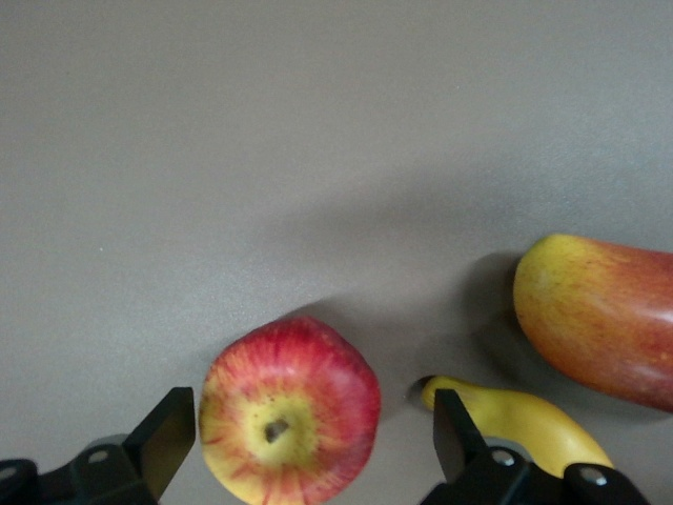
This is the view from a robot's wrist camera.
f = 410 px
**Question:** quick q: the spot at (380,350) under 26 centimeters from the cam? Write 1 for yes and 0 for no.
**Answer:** 1

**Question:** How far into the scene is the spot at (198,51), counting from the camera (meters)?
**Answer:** 0.213

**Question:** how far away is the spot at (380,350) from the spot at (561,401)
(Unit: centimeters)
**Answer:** 9.3

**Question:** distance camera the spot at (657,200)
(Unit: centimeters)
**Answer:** 20.1

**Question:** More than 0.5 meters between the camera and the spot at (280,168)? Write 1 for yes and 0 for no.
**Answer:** 0

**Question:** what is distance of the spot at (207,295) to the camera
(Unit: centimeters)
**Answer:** 20.7

